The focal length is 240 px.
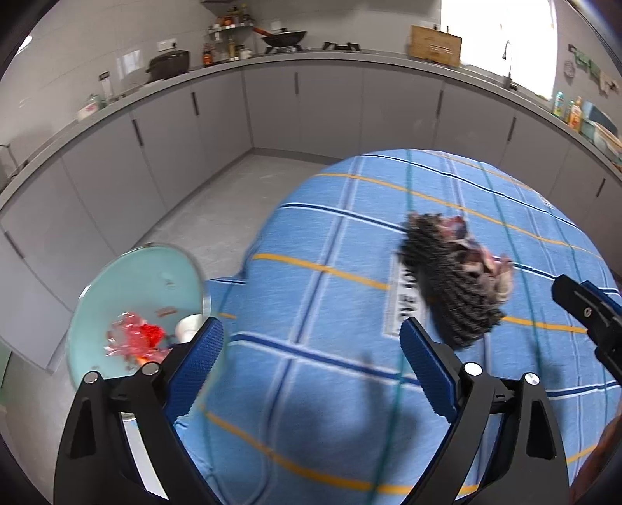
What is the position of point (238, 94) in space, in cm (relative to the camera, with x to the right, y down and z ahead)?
(-48.8, -107.9, 129.2)

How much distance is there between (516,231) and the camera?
0.821 ft

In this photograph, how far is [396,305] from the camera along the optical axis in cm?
18.9

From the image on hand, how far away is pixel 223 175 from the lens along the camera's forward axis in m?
1.515

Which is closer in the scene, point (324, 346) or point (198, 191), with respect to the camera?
point (324, 346)

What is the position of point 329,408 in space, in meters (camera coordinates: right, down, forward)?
(0.011, 0.097, 0.130)

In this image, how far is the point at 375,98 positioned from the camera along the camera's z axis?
1075mm

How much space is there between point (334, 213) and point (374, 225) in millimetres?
45

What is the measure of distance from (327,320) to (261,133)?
1.703 m

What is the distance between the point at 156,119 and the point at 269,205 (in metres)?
0.799

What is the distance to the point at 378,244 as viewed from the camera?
0.768ft

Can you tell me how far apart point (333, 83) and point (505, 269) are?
1362mm

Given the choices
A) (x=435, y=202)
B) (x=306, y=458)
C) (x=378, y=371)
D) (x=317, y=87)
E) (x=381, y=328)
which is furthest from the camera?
(x=317, y=87)

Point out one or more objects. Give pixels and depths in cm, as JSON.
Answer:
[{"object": "teal bin", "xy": [131, 287], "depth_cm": 27.9}]

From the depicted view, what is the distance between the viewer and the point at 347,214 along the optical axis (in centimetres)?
25.9

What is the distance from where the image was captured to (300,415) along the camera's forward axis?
12.7 centimetres

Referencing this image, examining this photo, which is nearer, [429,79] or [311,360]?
[311,360]

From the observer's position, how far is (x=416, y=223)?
7.78 inches
